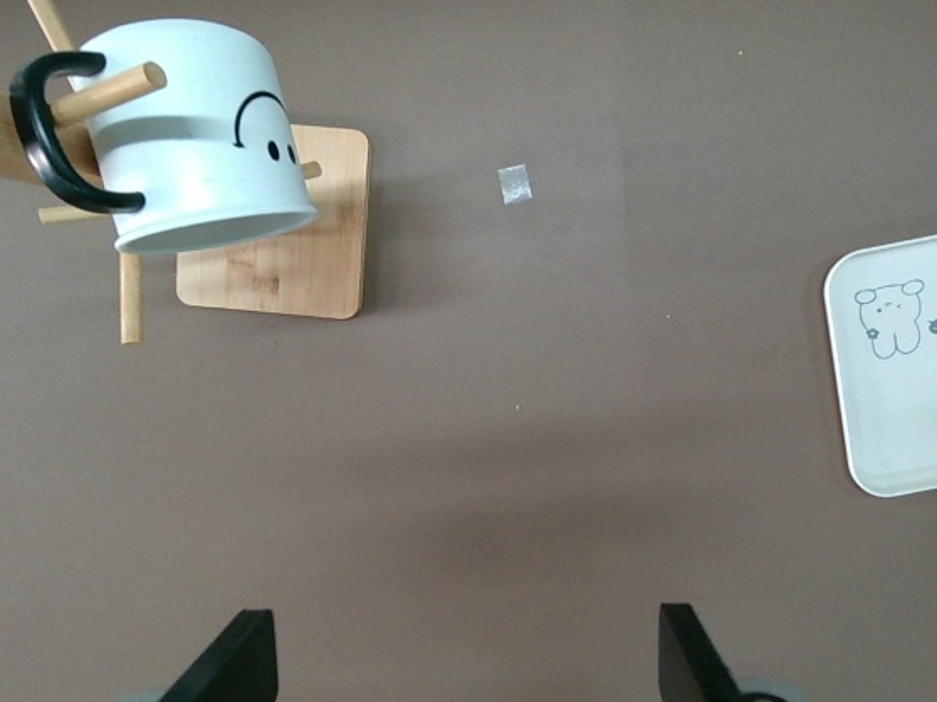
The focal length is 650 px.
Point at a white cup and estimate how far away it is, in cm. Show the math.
Location: (195, 157)
Edges: (41, 176), (283, 105)
Size in pixels = sqrt((283 - 41)^2 + (176 - 105)^2) = 252 px
Actual size ≈ 10.7 cm
Distance from the camera = focal length * actual size / size in pixels = 650 * 10.7 / 252 = 27.6 cm
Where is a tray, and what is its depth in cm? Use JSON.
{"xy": [934, 316], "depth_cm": 55.8}
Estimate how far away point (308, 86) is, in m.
0.548
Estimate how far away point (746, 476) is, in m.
0.579
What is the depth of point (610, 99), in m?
0.544
